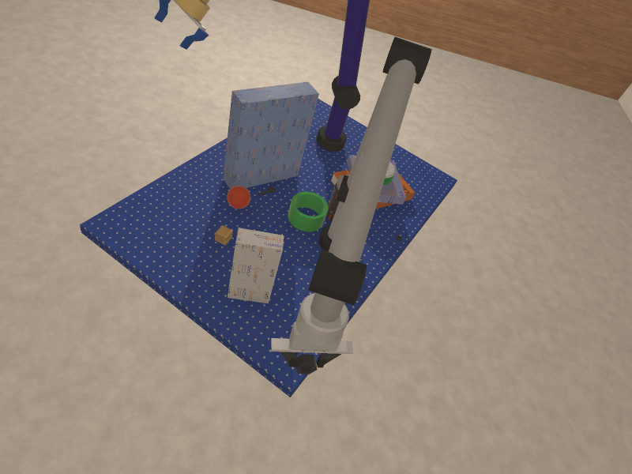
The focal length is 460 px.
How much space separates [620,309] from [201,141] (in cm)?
241.2

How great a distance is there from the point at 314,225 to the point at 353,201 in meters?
0.509

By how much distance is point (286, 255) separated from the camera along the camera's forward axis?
1090 millimetres

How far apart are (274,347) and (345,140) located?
83.9 centimetres

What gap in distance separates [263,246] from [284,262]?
0.226 metres

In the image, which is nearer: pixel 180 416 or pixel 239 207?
pixel 239 207

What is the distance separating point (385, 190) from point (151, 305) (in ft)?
3.635

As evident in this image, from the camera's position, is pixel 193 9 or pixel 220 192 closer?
pixel 193 9

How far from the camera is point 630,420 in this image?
199.9 centimetres

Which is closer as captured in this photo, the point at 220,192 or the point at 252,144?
the point at 252,144

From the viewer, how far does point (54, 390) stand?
5.123 ft

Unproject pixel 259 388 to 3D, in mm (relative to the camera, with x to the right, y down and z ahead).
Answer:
(-210, 561, 1725)

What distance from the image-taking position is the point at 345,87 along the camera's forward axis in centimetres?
124.3

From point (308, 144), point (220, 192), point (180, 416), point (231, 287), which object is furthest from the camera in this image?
point (180, 416)

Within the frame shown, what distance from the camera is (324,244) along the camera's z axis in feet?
3.641

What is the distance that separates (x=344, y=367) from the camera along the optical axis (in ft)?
6.097

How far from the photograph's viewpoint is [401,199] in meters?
1.244

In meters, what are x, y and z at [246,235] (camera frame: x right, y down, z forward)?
(-0.128, -0.002, 0.862)

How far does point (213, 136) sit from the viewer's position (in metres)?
2.615

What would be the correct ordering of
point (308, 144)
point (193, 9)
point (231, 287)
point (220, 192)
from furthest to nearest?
1. point (308, 144)
2. point (220, 192)
3. point (193, 9)
4. point (231, 287)

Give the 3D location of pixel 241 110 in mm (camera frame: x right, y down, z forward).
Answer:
(-162, -273, 1009)

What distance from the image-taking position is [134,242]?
1.017 meters

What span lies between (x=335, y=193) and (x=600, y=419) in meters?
1.673
